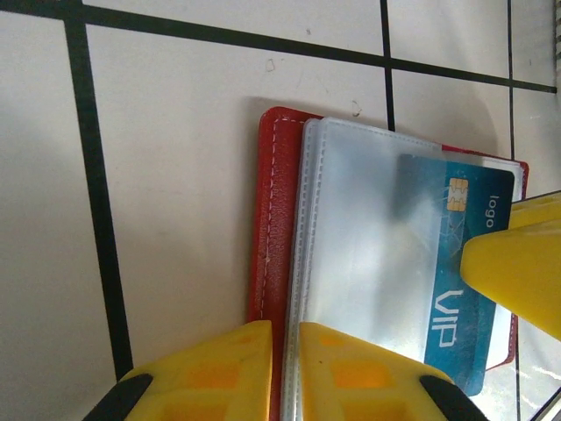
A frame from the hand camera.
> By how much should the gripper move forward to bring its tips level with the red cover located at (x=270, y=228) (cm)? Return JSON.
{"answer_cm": 1.1}
